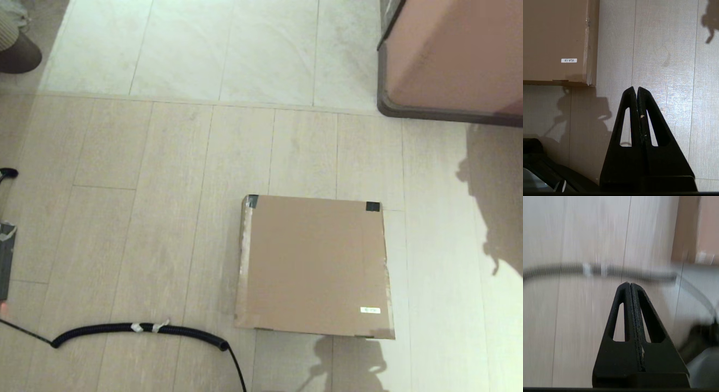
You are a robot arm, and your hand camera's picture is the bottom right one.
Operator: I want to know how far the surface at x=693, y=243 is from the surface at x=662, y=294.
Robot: 20.2 centimeters
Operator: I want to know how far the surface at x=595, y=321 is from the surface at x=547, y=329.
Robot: 16.0 centimeters
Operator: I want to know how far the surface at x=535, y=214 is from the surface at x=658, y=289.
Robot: 45.6 centimeters
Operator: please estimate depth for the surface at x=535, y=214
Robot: 52.8 centimeters
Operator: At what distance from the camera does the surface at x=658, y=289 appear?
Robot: 60.7 centimeters
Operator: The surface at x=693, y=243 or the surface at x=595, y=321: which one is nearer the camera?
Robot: the surface at x=693, y=243
